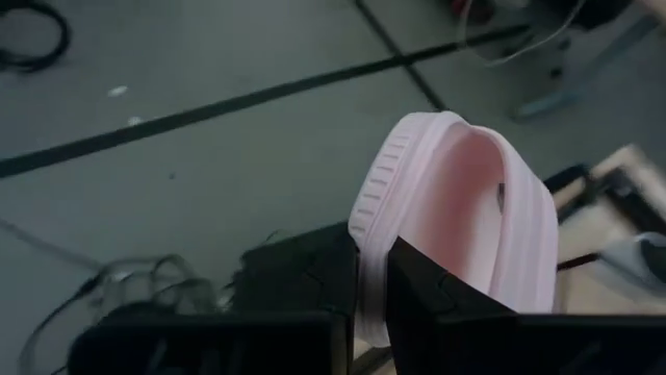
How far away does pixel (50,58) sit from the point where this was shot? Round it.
1.4 m
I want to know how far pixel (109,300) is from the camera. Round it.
1.1 m
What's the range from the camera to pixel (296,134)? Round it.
1.6 m
